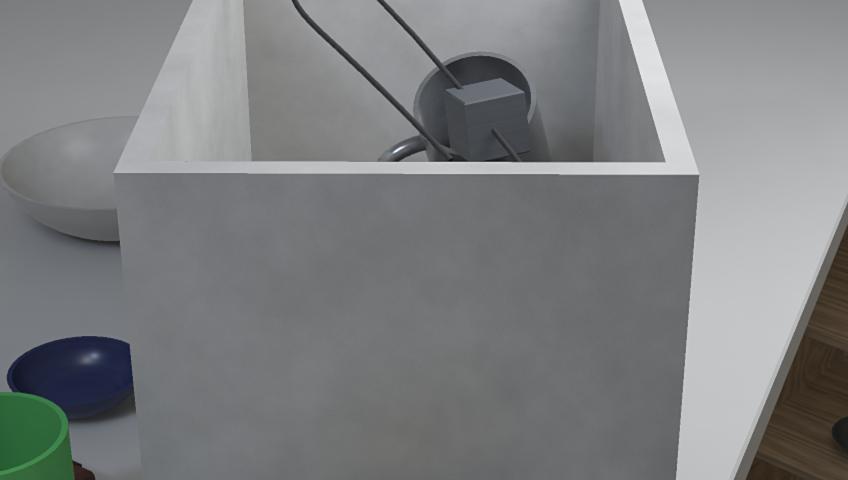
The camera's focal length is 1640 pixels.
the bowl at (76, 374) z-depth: 0.993 metres
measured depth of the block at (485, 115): 0.903 metres
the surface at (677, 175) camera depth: 0.727 metres
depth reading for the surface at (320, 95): 1.105 metres
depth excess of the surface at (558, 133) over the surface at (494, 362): 0.344 metres
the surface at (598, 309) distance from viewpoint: 0.757 metres
